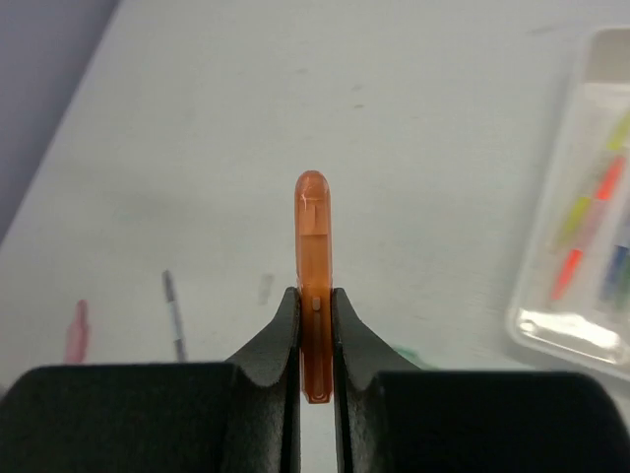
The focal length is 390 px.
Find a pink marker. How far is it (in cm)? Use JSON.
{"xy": [77, 334], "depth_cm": 51.2}
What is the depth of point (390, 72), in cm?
45.2
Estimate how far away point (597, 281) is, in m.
0.310
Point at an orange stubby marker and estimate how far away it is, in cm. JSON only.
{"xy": [313, 243], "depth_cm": 13.1}
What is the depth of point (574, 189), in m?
0.336
